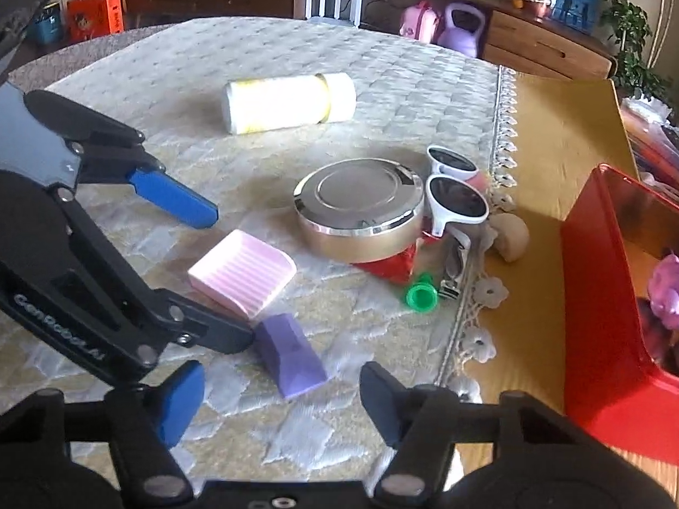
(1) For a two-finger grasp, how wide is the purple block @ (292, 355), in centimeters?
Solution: roughly 2.3 cm
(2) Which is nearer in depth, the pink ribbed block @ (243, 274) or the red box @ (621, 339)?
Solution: the red box
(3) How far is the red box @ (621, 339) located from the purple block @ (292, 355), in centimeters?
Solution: roughly 15.6 cm
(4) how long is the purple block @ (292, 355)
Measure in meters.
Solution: roughly 0.038 m
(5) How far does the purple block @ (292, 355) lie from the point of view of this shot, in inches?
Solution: roughly 6.8 in
